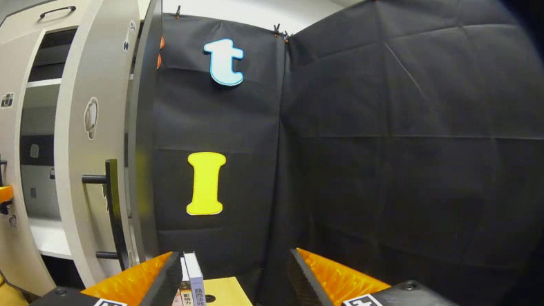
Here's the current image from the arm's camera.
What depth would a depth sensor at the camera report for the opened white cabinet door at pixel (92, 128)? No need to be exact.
The distance from the camera to the opened white cabinet door at pixel (92, 128) is 181 millimetres.

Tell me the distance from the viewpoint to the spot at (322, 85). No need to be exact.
From the lens, the spot at (322, 85) is about 855 millimetres away.

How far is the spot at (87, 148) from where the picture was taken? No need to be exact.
The z-distance from the camera to the spot at (87, 148) is 170 millimetres.

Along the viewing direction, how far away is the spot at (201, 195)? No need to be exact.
Seen from the camera, the spot at (201, 195) lies at a depth of 880 millimetres.

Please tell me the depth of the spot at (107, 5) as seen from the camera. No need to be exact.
The z-distance from the camera to the spot at (107, 5) is 144 millimetres.

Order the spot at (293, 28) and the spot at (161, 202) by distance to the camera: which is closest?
When the spot at (293, 28) and the spot at (161, 202) are compared by distance to the camera, the closer is the spot at (161, 202).

